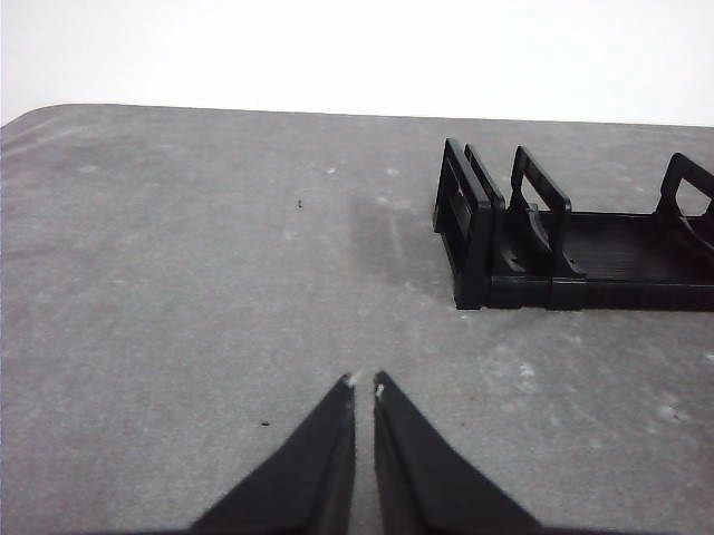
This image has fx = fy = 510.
> Compute the depth of the surface at (320, 71) in camera coordinates. Answer in metres. Leave out the unit.
0.681
> Going by depth from the camera, is the surface at (355, 369) the nearer one relative to the surface at (227, 41)?
yes
> distance camera the surface at (538, 458)
Answer in metres. Leave out the unit.
0.246
> The surface at (99, 66) is how far from the camera? Answer in metres. Leave out the unit.
0.664
